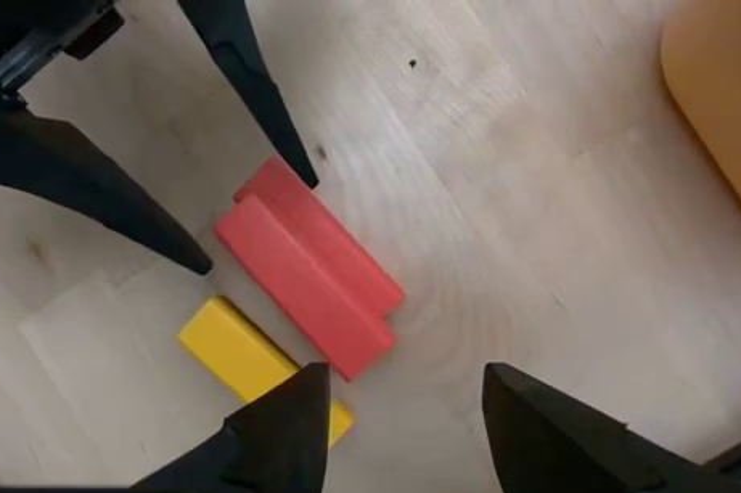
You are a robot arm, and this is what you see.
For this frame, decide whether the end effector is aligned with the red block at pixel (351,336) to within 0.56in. no
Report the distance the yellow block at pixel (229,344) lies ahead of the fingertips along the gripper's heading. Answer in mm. 83mm
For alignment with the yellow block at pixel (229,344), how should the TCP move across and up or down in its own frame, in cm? 6.2cm to the left / 3.2cm down
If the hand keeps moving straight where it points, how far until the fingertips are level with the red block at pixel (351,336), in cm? 7.2cm
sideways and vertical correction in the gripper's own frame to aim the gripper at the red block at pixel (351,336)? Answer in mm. 15mm to the left / 24mm down
